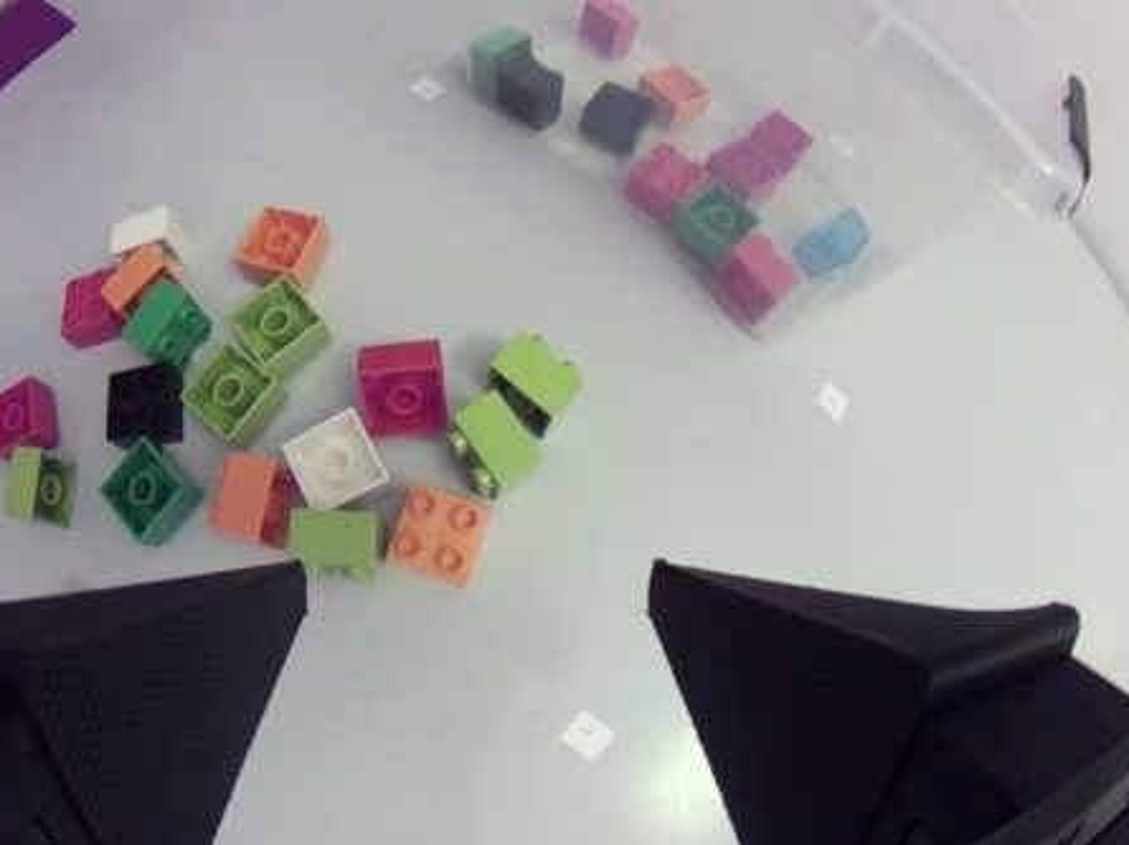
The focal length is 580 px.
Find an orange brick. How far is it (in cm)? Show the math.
Location: (437, 541)
Edges: (425, 575), (450, 495)
Apparent size = √((450 - 425)² + (575 - 495)²) = 84 px
Actual size ≈ 3.1 cm
Distance from the camera = focal length · actual size / apparent size = 580 · 3.1 / 84 = 21.4 cm
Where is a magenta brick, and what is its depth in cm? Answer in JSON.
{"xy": [668, 176], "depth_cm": 22.7}
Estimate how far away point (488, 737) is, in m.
0.204
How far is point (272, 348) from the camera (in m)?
0.234
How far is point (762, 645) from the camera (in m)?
0.067
